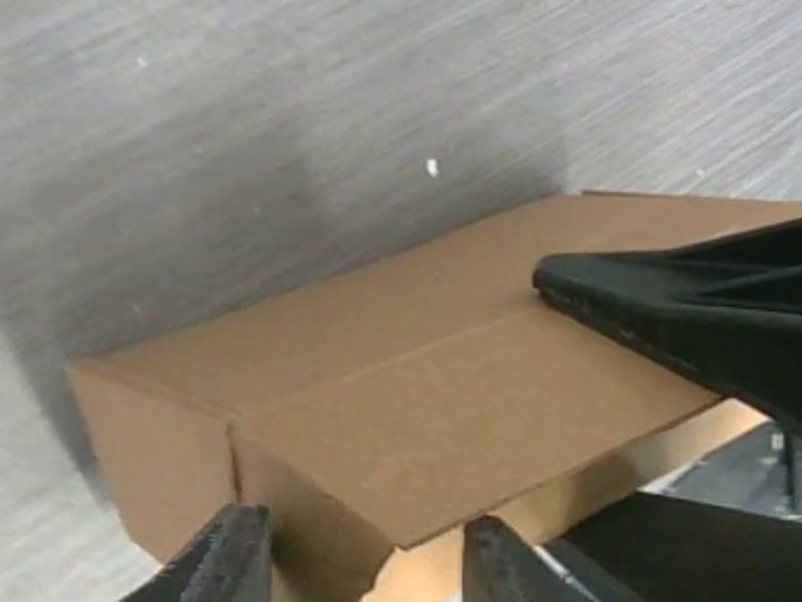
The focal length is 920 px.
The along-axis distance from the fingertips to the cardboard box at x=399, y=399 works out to 1.0in.
